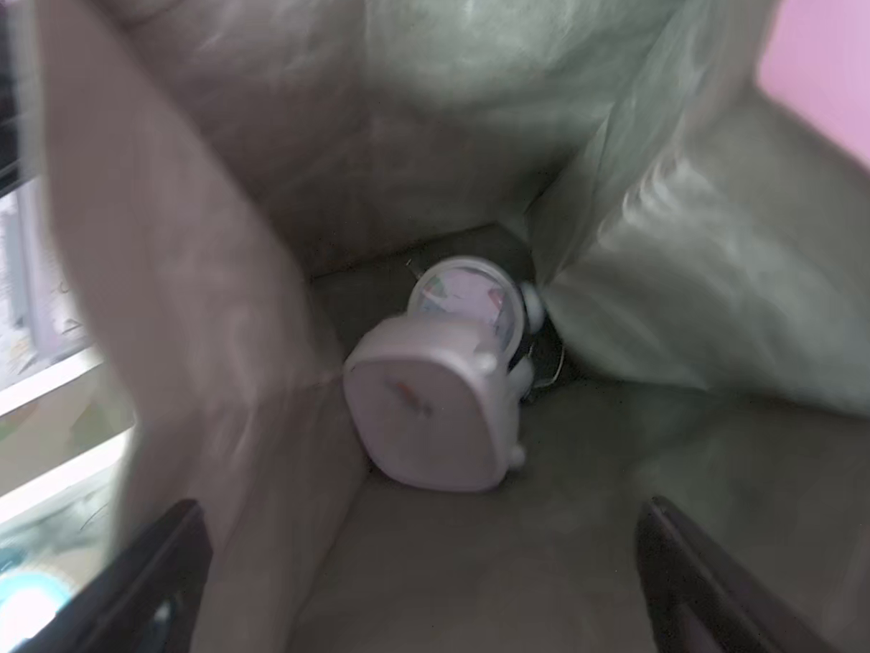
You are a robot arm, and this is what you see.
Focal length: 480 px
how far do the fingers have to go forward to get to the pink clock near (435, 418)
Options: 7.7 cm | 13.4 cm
13.4 cm
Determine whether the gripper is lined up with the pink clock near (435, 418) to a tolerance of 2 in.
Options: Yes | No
No
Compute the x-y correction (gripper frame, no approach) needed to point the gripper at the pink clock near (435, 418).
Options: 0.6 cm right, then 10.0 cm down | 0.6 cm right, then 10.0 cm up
0.6 cm right, then 10.0 cm down
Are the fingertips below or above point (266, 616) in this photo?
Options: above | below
above
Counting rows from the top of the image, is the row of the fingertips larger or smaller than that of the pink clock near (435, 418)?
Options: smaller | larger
larger
